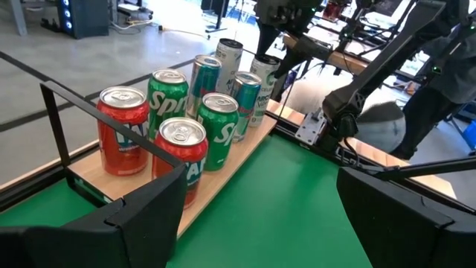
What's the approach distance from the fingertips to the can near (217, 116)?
245 millimetres
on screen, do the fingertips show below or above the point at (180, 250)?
above
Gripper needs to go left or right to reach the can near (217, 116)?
left
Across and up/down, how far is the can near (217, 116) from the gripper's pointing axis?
left 44 millimetres and down 38 millimetres
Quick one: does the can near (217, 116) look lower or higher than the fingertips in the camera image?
higher
